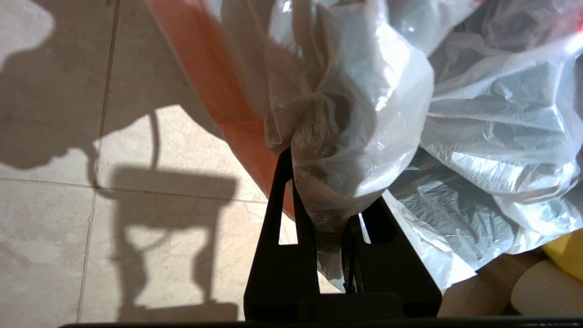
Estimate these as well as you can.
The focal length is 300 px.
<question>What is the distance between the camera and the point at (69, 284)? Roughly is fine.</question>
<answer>I'd estimate 15 inches.</answer>
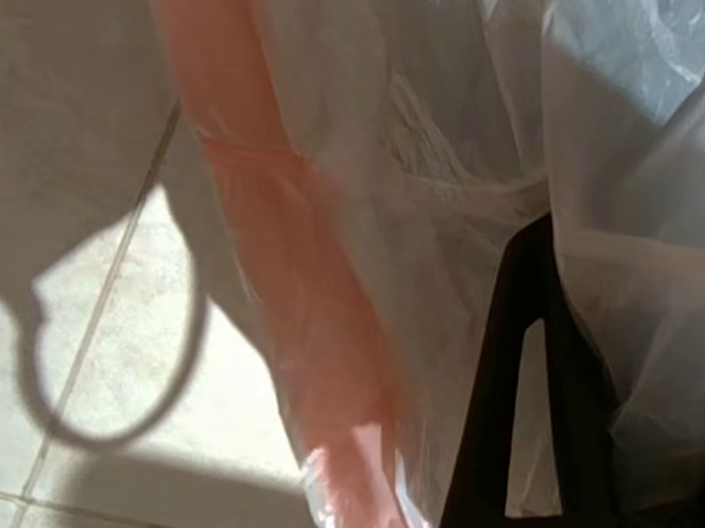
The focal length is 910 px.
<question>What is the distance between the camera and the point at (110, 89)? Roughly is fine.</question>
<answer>I'd estimate 15 inches.</answer>
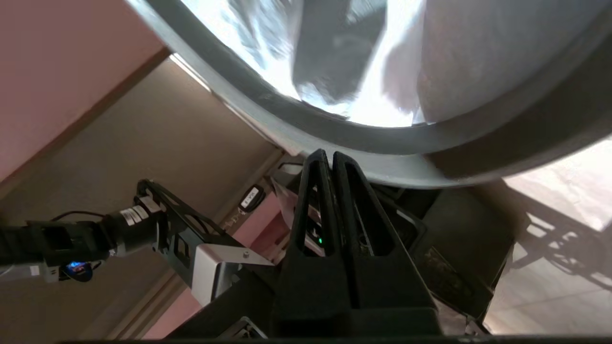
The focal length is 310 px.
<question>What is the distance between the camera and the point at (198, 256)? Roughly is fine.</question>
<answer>I'd estimate 21 inches.</answer>
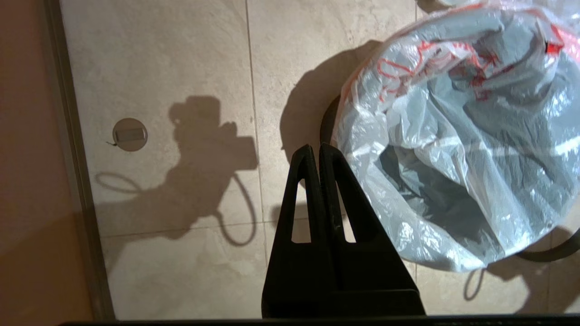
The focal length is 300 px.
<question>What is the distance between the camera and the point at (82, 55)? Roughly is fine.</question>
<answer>I'd estimate 20 inches.</answer>
